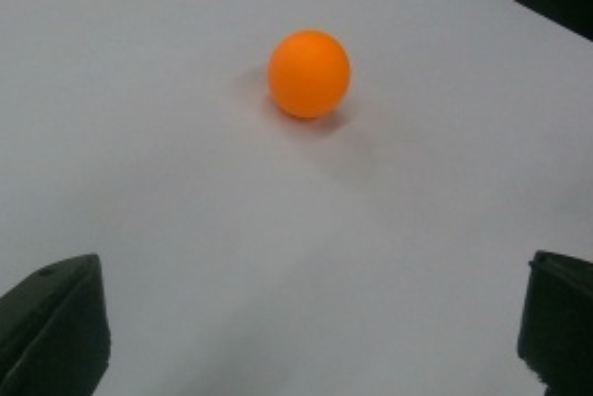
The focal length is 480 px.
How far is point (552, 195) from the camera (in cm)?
24.2
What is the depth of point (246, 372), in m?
0.16
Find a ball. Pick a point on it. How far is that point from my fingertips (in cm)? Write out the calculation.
Where the fingertips would meet: pixel (306, 277), depth ≈ 11.4 cm
Ball: pixel (308, 74), depth ≈ 21.6 cm
Forward = object depth - fingertip depth = 21.6 - 11.4 = 10.2 cm
Right of the fingertips ≈ 1.0 cm
Down from the fingertips ≈ -8.5 cm
Total distance = √(forward² + right² + down²) = √(10.2² + 1.0² + (-8.5)²) = 13.3 cm
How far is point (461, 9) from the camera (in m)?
0.36
